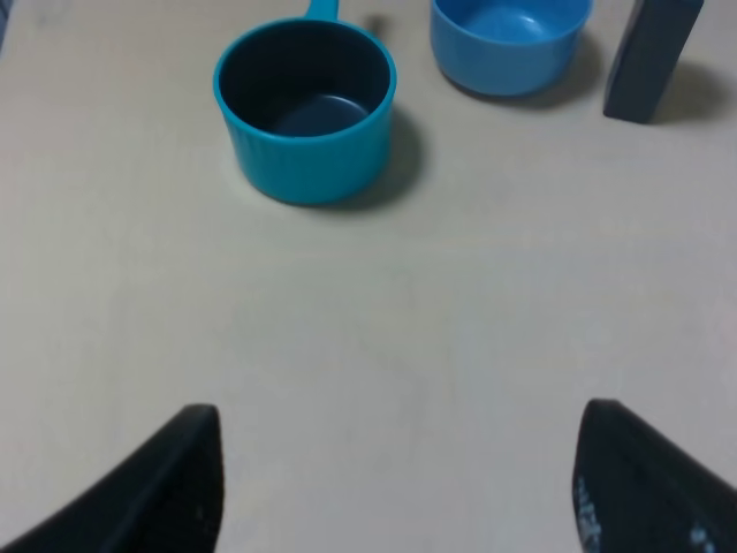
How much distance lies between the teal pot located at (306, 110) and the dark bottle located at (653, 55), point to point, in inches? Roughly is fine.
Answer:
My estimate is 9 in.
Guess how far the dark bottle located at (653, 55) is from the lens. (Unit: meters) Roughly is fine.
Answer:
It's about 0.44 m away.
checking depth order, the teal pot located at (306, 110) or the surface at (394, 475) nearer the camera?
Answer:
The surface at (394, 475) sits closer.
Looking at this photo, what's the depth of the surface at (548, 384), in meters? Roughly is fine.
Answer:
It's roughly 0.38 m from the lens.
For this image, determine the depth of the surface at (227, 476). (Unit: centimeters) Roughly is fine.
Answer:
Close to 36 cm.
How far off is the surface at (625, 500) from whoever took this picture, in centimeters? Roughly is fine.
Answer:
It's roughly 10 cm from the lens.
